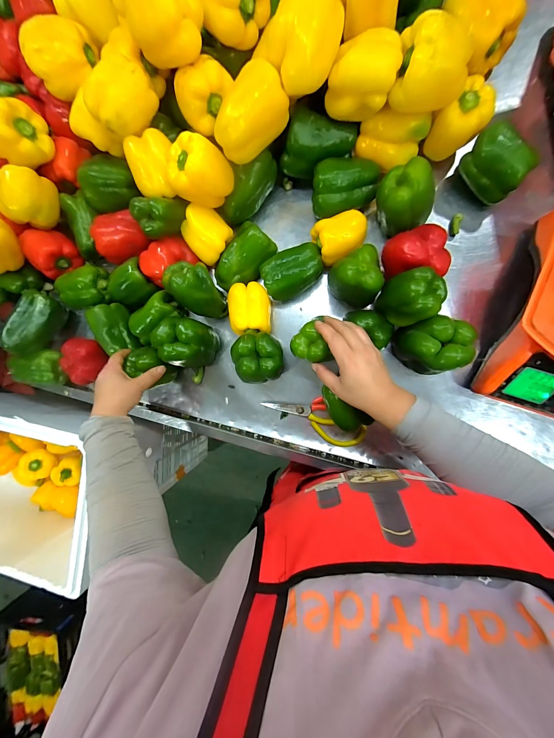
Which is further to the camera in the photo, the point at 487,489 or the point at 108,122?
the point at 108,122

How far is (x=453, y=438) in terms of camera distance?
32.7 centimetres

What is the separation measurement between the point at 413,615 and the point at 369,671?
0.146 ft

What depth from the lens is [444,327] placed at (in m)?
0.380

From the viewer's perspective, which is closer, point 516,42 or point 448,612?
point 448,612

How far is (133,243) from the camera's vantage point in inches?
19.21

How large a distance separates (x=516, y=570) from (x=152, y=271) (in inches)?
22.55

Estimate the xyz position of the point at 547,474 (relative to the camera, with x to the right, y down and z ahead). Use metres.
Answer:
(0.290, 0.113, 0.297)

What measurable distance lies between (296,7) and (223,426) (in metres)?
0.592

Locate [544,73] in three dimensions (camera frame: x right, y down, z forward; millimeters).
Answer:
(425, -470, 440)

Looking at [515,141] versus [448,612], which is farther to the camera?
[515,141]

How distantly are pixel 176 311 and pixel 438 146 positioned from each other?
0.501m

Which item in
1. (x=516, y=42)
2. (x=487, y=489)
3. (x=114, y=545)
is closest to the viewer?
(x=487, y=489)

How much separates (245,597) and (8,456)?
95.1 cm

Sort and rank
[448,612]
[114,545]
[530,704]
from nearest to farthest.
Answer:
[530,704] < [448,612] < [114,545]

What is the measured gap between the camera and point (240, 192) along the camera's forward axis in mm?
458

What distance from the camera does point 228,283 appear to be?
49.2 cm

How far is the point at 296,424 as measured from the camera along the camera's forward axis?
0.519 m

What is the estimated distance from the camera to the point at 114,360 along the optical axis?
46.0 cm

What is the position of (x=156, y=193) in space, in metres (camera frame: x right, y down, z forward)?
(-0.199, -0.289, 0.457)

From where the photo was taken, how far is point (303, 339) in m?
0.420

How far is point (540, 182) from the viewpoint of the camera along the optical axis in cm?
44.8

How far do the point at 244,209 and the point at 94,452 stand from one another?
45.1cm
